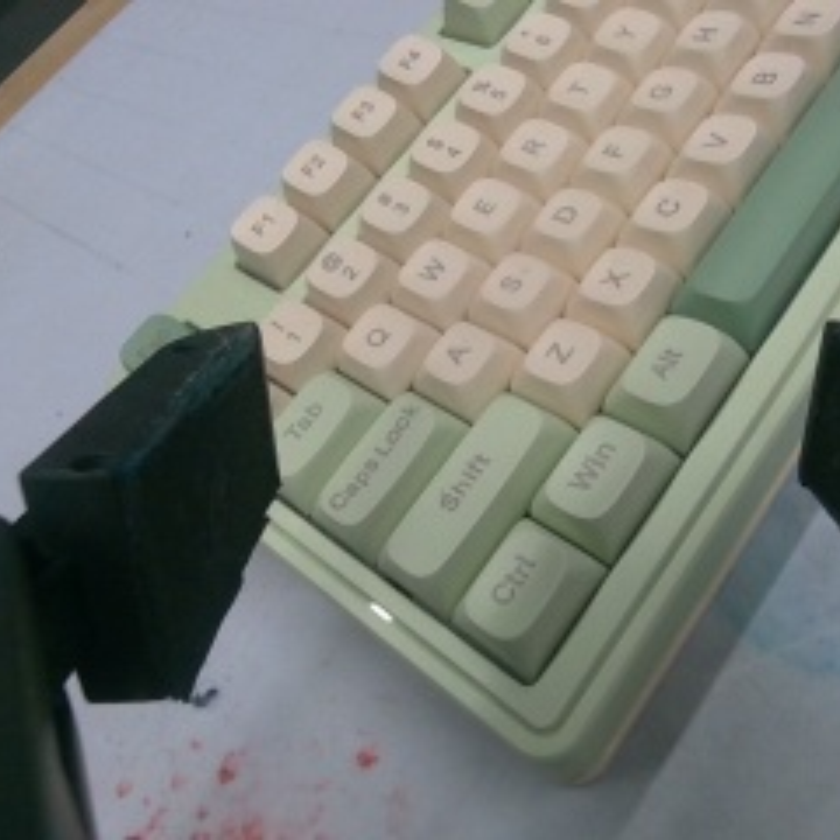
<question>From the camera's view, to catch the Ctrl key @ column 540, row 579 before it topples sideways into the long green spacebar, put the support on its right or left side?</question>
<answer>right</answer>
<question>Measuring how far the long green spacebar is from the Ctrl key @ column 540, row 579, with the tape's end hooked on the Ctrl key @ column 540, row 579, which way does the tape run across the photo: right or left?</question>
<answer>right</answer>
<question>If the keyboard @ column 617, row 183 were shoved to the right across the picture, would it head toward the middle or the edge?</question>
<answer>the edge</answer>
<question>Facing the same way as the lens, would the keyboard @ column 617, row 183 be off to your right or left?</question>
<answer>right</answer>
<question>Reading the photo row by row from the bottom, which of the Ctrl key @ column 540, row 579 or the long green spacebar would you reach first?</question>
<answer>the Ctrl key</answer>
